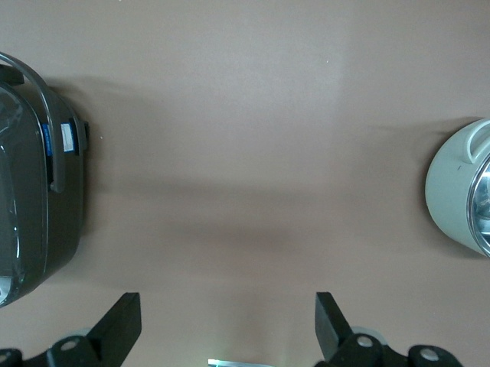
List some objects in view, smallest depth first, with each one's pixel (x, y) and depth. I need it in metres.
- dark gray plastic container: [42, 150]; 0.417 m
- light green pot: [458, 180]; 0.474 m

